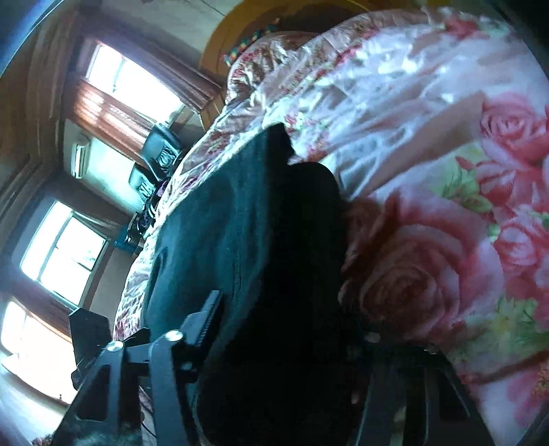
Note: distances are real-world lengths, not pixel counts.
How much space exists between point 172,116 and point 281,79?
1.854 metres

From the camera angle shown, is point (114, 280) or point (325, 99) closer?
point (325, 99)

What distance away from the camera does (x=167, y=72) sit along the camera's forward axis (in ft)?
3.993

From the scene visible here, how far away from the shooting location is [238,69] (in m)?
1.042

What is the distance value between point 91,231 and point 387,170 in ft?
13.766

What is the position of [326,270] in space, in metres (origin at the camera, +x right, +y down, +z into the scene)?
(0.027, 0.016, 0.104)

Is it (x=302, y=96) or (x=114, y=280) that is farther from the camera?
(x=114, y=280)

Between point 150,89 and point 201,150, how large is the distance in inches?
67.53

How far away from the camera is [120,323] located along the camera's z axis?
456 mm

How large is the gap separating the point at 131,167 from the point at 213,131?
95.29 inches

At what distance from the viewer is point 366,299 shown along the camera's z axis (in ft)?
0.333

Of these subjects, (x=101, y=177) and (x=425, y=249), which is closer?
(x=425, y=249)

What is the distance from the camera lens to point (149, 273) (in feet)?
1.486

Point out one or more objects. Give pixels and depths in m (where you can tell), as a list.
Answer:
- pants [247,247]
- dark chair [158,151]: 1.940 m
- pink rose-patterned blanket [429,240]: 0.083 m

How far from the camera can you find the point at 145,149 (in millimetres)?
1939

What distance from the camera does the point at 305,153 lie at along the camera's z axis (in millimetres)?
240

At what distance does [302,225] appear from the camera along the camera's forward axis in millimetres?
114

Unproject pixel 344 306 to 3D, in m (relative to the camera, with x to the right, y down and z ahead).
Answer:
(0.040, 0.037, 0.108)
